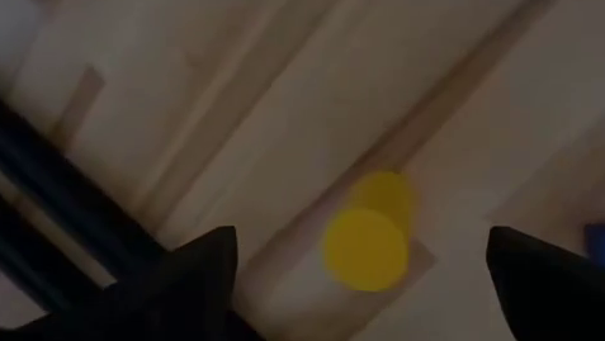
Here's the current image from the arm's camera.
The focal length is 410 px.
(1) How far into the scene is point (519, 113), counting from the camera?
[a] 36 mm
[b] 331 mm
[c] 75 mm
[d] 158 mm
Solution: d
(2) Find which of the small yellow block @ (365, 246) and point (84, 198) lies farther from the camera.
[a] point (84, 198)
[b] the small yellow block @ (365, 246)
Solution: a
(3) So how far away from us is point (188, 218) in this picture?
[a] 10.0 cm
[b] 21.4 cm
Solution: b
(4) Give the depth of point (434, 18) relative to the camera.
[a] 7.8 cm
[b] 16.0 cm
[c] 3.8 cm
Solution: b
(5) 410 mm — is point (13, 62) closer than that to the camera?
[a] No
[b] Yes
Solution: b
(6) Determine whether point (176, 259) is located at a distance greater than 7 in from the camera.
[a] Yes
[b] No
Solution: b
